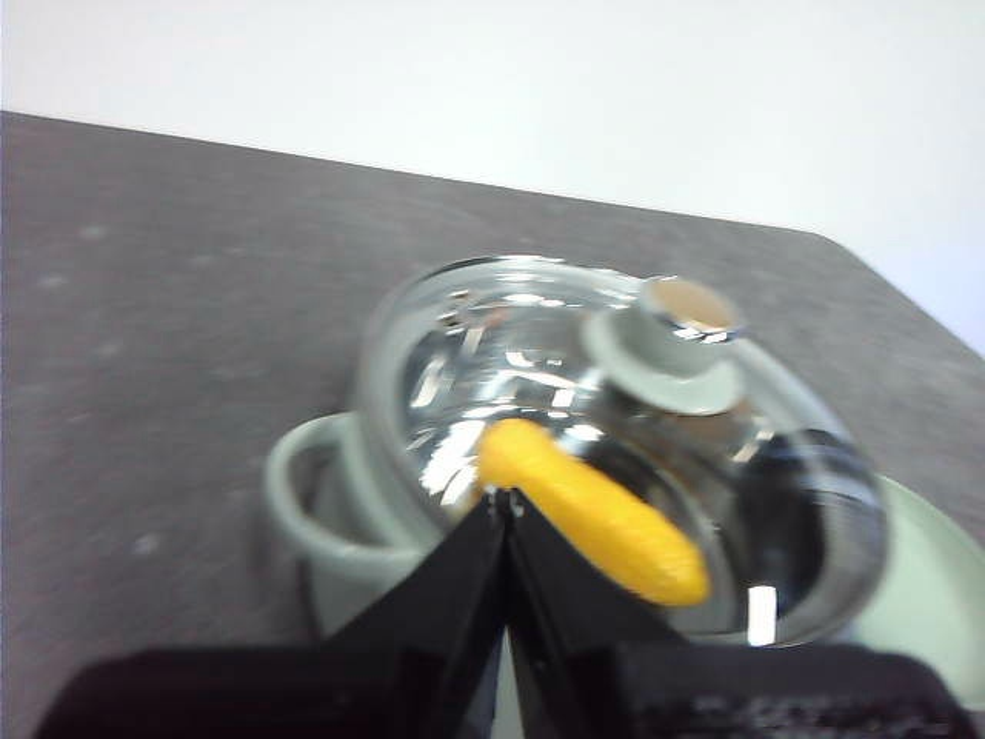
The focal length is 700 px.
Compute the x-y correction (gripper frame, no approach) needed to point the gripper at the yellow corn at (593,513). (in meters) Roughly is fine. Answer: right 0.04; down 0.11
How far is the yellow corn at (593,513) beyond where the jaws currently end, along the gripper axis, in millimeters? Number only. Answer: 172
